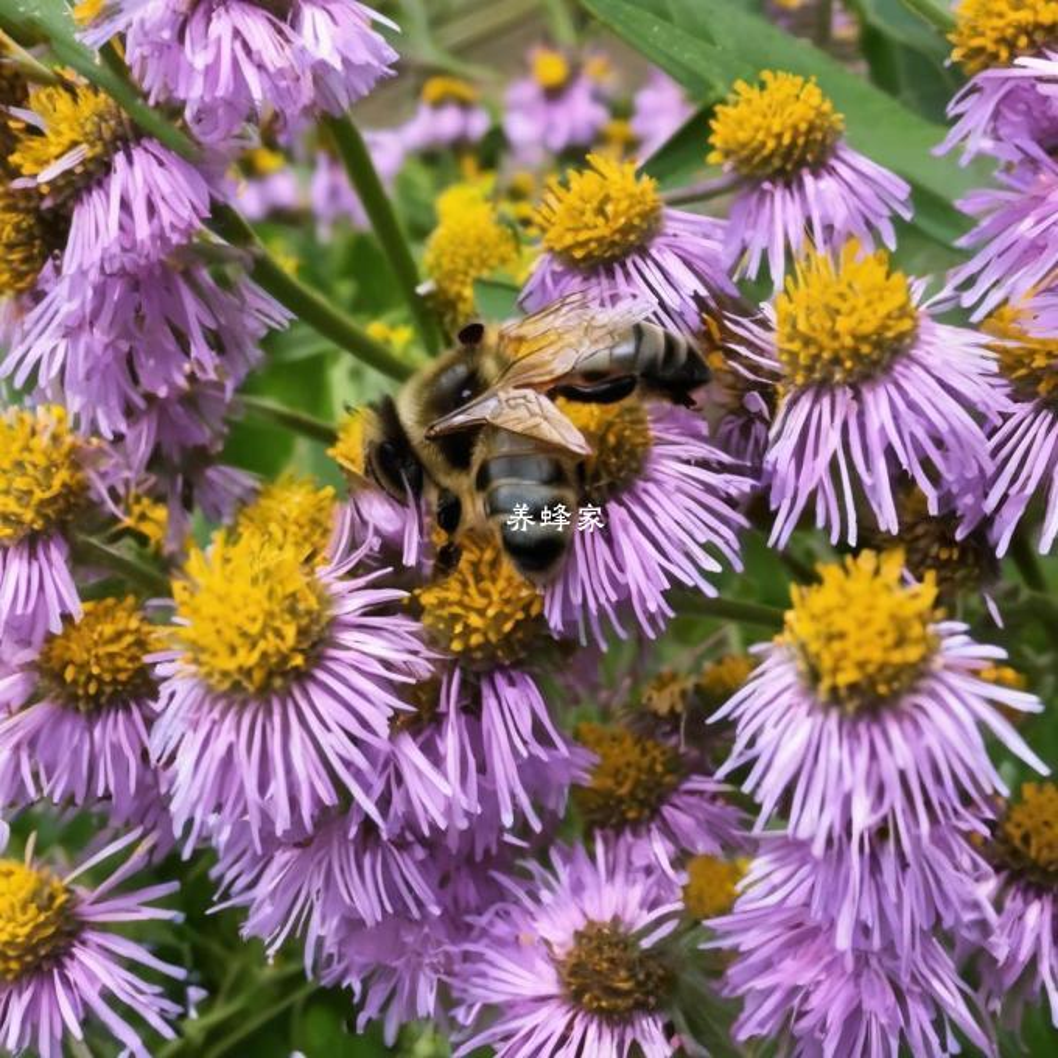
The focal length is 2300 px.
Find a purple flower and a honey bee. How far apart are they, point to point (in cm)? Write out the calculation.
Purple flower: pixel (276, 685), depth ≈ 9.5 cm
Honey bee: pixel (520, 419), depth ≈ 9.6 cm
Offset in the image plane ≈ 1.5 cm
Depth offset = 9.6 - 9.5 = 0.1 cm
Total distance = √(offset in the image plane² + depth offset²) = √(1.5² + 0.1²) = 1.5 cm
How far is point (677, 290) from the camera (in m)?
0.10
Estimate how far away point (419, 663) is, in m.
0.10
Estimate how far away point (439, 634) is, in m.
0.10
